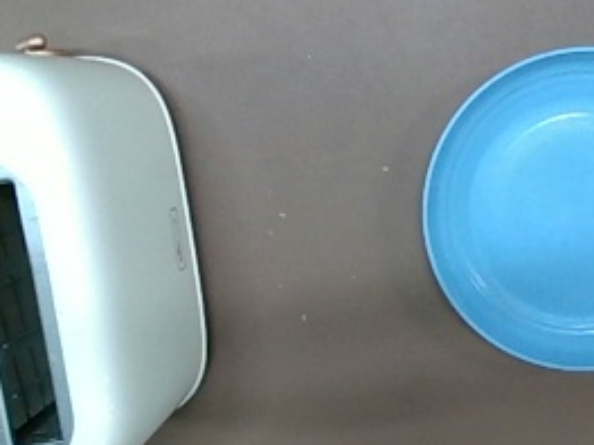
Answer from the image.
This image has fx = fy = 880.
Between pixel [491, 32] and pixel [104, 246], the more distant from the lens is pixel [491, 32].
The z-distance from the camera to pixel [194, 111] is 22 inches.
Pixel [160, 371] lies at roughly 19 inches from the camera.
